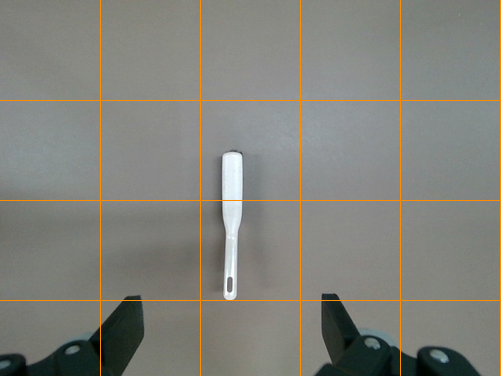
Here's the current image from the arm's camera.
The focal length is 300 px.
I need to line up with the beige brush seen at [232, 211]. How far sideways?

2.5 cm left

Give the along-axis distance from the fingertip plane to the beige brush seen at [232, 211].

42.3 cm

